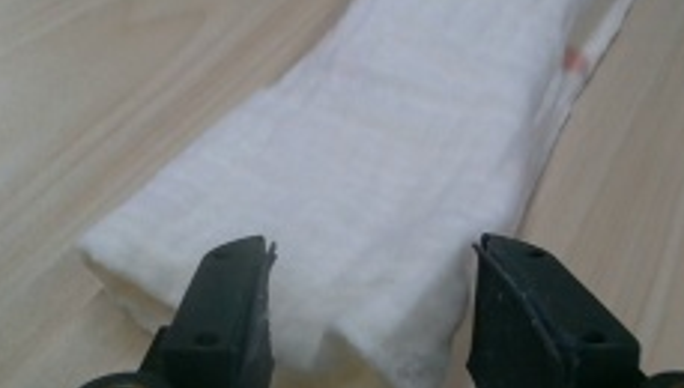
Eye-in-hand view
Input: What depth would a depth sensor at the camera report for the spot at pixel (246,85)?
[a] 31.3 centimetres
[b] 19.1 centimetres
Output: [b] 19.1 centimetres
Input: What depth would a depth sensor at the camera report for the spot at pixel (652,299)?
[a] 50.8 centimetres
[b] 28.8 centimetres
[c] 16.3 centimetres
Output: [c] 16.3 centimetres
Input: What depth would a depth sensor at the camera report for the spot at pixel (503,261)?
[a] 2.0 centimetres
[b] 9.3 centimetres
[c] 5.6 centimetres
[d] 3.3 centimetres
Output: [b] 9.3 centimetres
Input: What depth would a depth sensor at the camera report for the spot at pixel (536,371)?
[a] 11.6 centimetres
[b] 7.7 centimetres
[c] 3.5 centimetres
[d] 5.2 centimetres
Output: [b] 7.7 centimetres
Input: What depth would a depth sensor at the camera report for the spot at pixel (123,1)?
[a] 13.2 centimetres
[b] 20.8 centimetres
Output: [b] 20.8 centimetres
